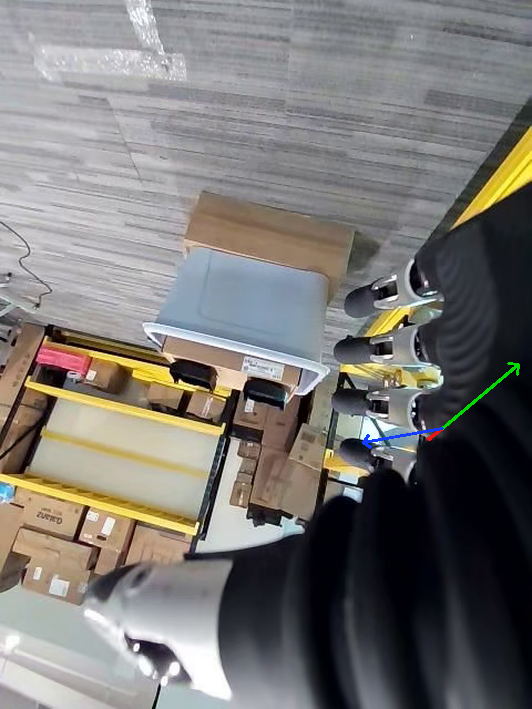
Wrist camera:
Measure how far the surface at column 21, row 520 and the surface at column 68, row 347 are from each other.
Around 1.29 metres
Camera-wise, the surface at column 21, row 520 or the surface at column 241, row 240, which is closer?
The surface at column 241, row 240
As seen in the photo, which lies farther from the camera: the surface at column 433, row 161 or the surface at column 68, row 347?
The surface at column 68, row 347
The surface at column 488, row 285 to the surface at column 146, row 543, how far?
Around 2.77 metres
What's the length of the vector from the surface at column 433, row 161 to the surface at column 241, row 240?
Around 0.51 metres
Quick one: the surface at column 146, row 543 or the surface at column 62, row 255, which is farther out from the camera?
The surface at column 146, row 543
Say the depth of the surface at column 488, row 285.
Around 0.06 metres
